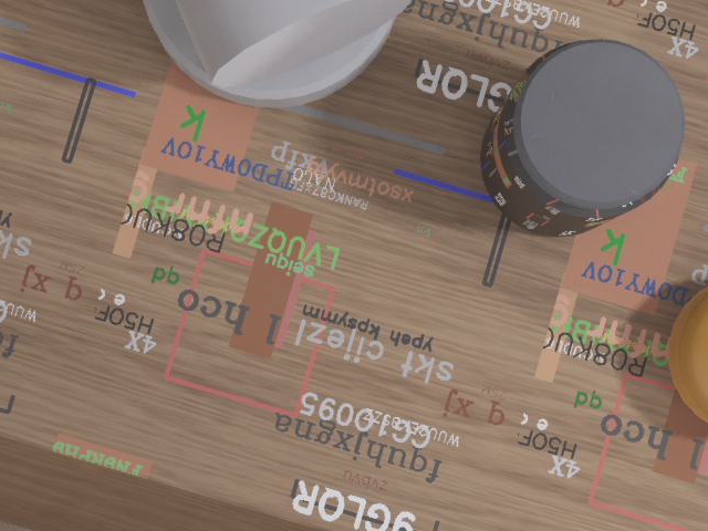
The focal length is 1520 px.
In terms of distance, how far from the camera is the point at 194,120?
32.83 inches

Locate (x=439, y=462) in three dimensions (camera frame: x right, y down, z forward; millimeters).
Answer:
(46, 107, 825)

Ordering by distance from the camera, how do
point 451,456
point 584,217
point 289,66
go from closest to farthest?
point 584,217, point 289,66, point 451,456

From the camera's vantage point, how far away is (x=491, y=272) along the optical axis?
832 millimetres

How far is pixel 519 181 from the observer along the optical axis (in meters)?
0.722

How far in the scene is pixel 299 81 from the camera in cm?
80.1

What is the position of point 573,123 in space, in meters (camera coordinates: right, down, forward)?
(0.101, -0.065, 0.697)

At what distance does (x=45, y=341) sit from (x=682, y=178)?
35.9 cm

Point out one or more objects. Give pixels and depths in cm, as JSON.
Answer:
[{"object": "jar", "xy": [582, 137], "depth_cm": 69.7}]

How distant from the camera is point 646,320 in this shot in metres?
0.831

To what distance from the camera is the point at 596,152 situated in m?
0.697

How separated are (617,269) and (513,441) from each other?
0.361ft

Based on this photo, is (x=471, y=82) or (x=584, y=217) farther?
(x=471, y=82)

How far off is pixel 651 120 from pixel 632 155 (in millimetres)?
19

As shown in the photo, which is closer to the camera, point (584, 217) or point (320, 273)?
point (584, 217)

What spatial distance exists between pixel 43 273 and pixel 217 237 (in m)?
0.097

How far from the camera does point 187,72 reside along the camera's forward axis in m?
0.817

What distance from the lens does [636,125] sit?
0.698 metres
